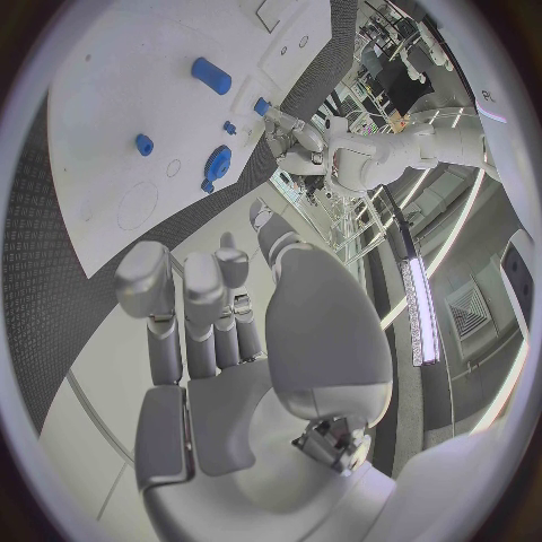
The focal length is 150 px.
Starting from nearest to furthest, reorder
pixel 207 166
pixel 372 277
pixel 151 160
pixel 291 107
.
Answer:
1. pixel 151 160
2. pixel 207 166
3. pixel 291 107
4. pixel 372 277

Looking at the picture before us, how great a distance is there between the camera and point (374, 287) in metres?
2.280

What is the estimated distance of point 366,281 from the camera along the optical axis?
228.5 centimetres

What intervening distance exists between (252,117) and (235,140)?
0.048m

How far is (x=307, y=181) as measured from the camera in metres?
1.746

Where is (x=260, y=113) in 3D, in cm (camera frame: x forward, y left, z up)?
(20.6, 0.9, 21.3)

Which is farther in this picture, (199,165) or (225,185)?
(225,185)

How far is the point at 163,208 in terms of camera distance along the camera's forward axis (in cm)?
20.5

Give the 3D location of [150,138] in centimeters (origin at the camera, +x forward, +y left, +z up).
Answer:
(10.7, 11.7, 10.8)

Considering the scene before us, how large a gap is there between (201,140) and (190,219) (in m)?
0.182

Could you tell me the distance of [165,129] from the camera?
115 millimetres

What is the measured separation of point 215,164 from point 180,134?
0.097m

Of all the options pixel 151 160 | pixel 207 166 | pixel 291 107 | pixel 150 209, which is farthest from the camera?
pixel 291 107

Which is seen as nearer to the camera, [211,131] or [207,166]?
[211,131]

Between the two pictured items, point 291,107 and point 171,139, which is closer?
point 171,139

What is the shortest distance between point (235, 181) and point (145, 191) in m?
0.300

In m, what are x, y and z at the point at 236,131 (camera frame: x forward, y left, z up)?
(0.231, 0.052, 0.202)

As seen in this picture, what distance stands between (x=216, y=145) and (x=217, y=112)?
58 mm

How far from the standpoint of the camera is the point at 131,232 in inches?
6.52

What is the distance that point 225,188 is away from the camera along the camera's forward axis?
0.389m

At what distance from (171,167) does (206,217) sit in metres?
0.260

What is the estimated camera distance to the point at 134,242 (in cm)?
18.3

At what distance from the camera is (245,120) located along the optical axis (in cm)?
22.2
